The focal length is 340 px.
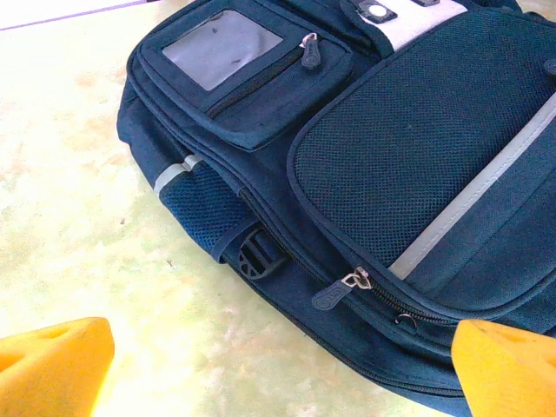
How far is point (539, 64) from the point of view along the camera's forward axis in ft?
0.781

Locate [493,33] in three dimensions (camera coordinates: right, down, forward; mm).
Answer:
(163, -133, 256)

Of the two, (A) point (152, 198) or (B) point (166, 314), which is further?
(A) point (152, 198)

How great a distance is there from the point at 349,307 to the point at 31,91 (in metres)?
0.405

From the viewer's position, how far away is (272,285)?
0.250 metres

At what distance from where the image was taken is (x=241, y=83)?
0.817 ft

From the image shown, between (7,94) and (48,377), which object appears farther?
(7,94)

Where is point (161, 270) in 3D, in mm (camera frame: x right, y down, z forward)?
(-101, 54, 293)

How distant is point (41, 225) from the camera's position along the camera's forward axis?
1.025ft

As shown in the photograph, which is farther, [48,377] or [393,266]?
[393,266]

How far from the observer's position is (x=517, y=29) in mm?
257

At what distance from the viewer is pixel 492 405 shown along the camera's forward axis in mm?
75

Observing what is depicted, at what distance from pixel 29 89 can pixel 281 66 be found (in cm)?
30.6

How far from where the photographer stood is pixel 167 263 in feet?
0.969

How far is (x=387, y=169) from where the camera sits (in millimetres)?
207

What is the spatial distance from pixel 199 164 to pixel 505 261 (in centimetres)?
21.6

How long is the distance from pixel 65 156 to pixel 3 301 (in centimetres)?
14.2

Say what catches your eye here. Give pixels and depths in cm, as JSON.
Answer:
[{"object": "side buckle", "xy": [258, 255], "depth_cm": 24.3}]
